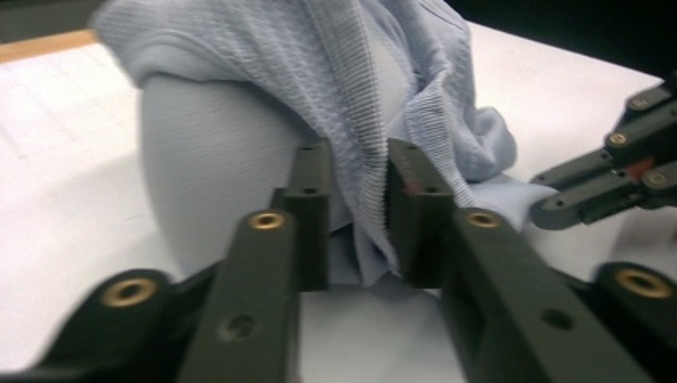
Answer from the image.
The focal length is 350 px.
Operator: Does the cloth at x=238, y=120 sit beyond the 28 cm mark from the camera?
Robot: no
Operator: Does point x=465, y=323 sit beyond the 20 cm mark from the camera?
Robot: no
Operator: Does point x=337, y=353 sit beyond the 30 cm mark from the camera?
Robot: no
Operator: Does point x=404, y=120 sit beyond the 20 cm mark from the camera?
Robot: no
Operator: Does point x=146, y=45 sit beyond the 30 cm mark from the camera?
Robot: no
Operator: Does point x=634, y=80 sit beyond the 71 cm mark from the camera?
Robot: no
